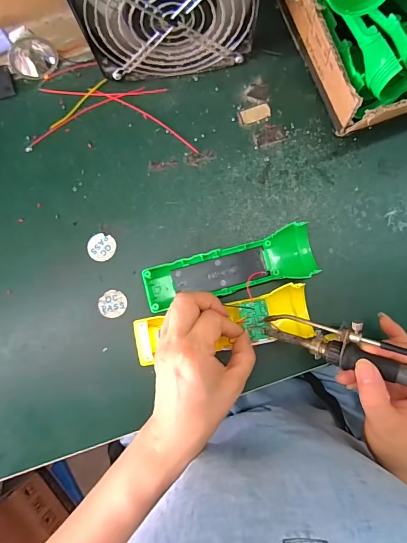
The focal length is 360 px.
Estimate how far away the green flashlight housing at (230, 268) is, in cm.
34.5
